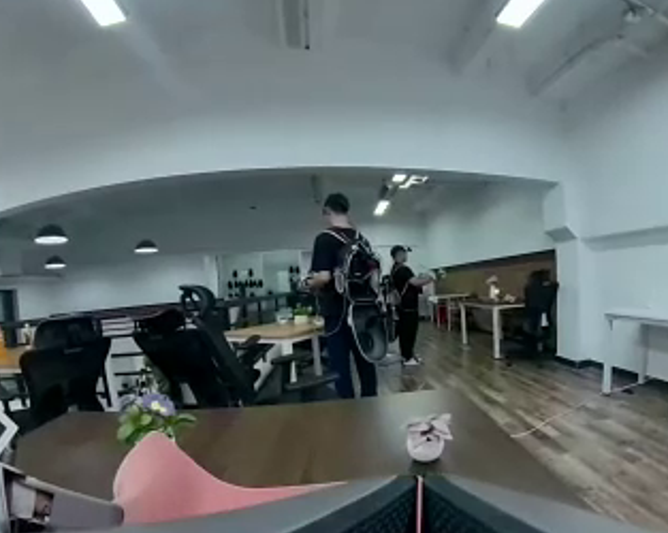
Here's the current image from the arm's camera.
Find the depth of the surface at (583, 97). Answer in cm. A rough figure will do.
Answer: Approx. 251 centimetres.
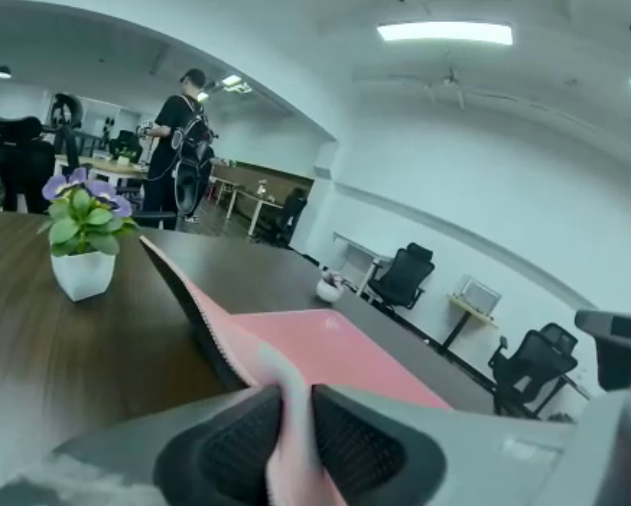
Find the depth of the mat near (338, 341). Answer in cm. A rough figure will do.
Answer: Approx. 36 centimetres.
